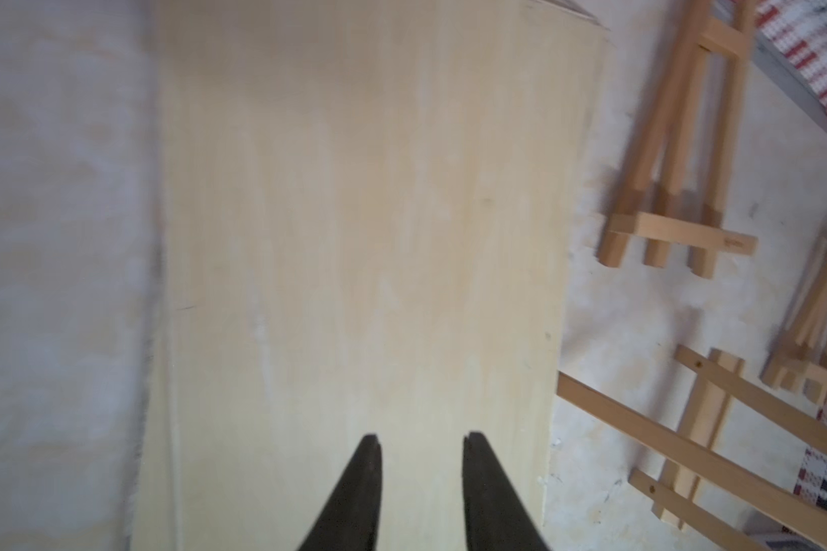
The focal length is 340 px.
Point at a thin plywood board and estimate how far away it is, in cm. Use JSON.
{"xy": [376, 99], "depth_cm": 23.1}
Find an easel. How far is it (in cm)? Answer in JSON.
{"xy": [706, 36], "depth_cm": 33.4}
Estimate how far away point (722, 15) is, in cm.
38.8
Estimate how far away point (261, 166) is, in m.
0.211
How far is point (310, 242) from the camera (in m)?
0.225
